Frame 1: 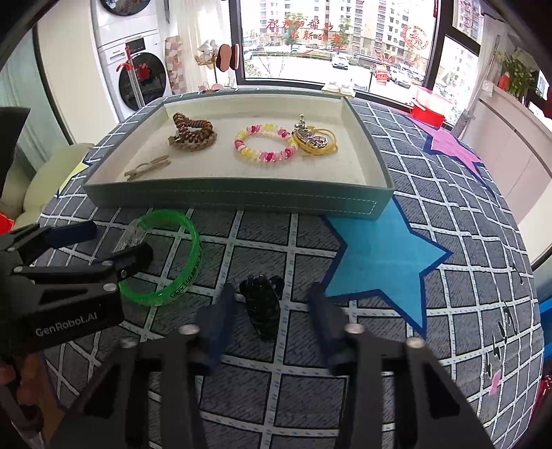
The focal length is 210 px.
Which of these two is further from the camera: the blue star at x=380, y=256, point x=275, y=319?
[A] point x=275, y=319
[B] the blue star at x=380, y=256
[B]
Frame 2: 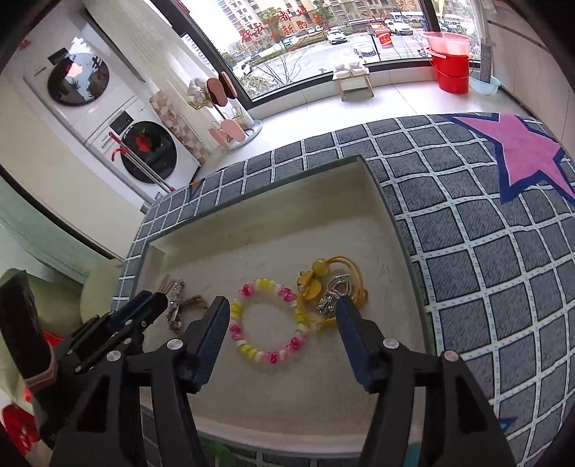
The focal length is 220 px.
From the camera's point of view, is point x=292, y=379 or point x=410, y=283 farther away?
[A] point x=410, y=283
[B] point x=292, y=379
[B]
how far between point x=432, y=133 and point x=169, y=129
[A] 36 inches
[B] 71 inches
[B]
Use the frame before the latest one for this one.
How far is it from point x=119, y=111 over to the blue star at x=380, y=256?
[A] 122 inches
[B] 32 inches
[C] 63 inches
[C]
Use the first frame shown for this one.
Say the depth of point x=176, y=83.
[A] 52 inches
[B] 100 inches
[A]
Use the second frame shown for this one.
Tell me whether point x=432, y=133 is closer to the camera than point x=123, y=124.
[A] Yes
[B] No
[A]
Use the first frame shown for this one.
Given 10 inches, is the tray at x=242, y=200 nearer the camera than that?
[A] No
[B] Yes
[B]
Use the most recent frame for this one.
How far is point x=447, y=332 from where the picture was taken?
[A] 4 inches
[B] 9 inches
[A]
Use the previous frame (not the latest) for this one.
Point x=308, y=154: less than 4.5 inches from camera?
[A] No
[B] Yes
[A]
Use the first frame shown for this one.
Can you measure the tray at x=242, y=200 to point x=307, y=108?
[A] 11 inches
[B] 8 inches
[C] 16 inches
[B]
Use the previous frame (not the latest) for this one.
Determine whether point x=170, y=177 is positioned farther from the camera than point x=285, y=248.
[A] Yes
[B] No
[A]
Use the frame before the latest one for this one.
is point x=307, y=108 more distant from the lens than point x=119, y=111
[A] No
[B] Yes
[A]
